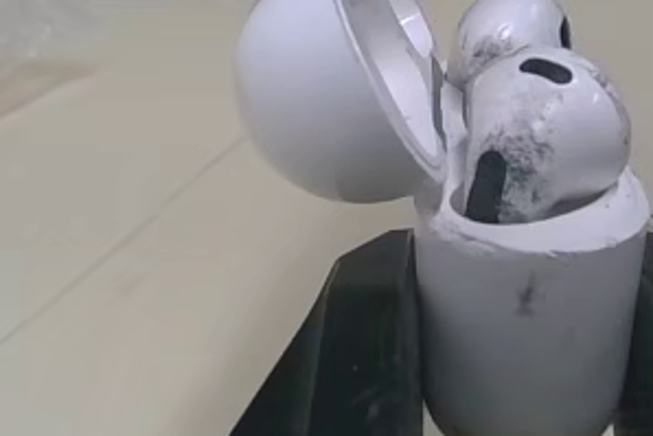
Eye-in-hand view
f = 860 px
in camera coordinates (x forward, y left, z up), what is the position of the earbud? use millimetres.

69, -9, 5

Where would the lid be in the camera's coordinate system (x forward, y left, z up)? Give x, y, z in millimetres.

70, 8, 8

